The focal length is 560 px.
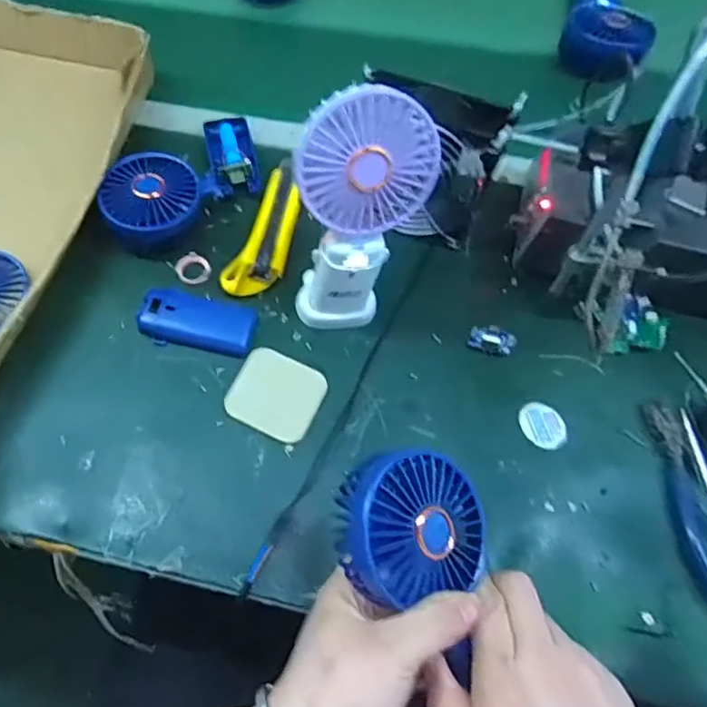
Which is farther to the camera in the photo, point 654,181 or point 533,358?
point 533,358

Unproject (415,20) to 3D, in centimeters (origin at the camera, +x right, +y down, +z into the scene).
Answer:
(6.9, -45.1, 78.5)

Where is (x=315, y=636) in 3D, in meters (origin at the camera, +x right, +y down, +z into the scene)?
(-0.025, 0.151, 0.304)

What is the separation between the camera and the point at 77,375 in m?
0.406

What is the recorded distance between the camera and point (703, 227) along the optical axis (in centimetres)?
47.0

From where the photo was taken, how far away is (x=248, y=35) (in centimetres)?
65.0

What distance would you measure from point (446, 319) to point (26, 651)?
0.945m

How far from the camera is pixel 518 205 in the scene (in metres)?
0.559

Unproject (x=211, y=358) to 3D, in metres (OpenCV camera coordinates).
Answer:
(-0.118, 0.003, 0.433)

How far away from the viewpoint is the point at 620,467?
0.455 meters

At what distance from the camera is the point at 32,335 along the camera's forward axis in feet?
1.344

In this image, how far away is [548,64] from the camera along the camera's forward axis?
0.680m

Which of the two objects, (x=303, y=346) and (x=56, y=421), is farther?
(x=303, y=346)

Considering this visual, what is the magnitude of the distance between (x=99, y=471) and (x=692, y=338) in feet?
1.527

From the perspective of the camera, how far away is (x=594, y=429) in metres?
0.467

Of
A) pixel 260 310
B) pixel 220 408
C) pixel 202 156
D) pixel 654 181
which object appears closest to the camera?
pixel 654 181

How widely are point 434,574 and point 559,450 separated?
0.580ft

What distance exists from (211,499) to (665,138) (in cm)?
34.9

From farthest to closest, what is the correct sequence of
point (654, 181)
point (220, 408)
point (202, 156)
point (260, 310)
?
point (202, 156) > point (260, 310) > point (220, 408) > point (654, 181)

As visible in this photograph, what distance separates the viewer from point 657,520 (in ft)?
1.448

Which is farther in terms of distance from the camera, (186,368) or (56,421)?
(186,368)

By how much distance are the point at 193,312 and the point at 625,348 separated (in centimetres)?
34.4

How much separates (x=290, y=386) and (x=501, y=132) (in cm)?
23.6
